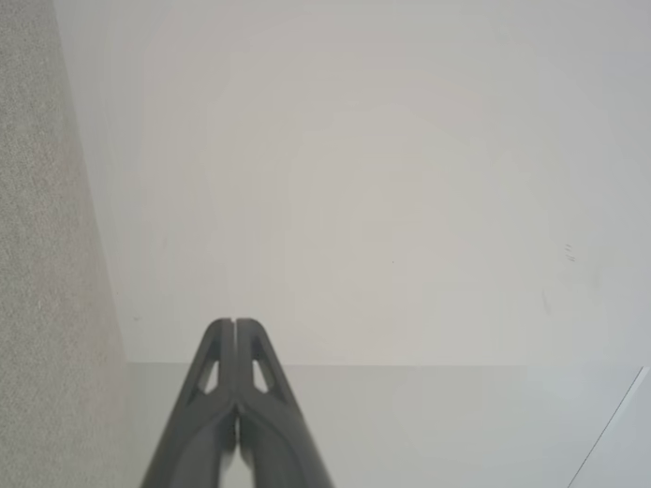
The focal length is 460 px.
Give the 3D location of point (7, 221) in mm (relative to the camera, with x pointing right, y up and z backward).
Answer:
(-171, 13, -223)

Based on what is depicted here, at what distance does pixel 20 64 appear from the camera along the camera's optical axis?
0.815 ft

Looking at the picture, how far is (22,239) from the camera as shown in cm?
23.8

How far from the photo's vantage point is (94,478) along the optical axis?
0.328 meters

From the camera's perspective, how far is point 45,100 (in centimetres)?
28.0

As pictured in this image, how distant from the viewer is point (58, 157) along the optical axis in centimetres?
29.5

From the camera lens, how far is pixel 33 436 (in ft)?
0.779

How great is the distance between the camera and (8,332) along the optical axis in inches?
8.62

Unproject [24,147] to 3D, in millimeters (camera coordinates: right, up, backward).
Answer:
(-177, 58, -248)

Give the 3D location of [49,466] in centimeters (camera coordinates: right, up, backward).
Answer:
(-16.9, -13.9, -25.5)

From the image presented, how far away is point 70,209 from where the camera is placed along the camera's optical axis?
1.031 feet

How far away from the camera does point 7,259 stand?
0.221m
